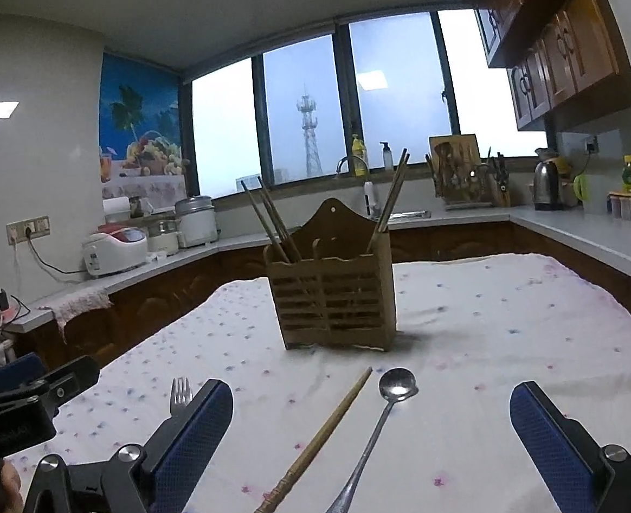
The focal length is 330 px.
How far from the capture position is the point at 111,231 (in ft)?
4.467

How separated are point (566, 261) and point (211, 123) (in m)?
2.549

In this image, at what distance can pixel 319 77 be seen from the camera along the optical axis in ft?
7.018

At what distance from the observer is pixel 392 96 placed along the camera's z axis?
6.619ft

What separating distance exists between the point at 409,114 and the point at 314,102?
0.666 metres

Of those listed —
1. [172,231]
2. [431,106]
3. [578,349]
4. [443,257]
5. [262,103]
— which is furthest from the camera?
[262,103]

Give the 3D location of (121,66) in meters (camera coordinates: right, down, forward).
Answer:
(-1.405, -1.326, 1.766)

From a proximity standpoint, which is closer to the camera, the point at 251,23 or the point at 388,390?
the point at 388,390

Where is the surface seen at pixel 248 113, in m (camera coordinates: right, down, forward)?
(-0.532, -1.074, 2.334)

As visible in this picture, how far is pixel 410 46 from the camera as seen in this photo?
1907 millimetres

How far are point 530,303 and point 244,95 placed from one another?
8.119 ft

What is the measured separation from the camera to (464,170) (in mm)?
1638

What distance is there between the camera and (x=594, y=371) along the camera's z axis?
218 millimetres

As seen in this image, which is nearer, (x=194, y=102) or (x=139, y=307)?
(x=139, y=307)

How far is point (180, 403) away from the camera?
321 mm

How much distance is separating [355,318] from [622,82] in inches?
43.07

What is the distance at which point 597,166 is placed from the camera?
1188mm
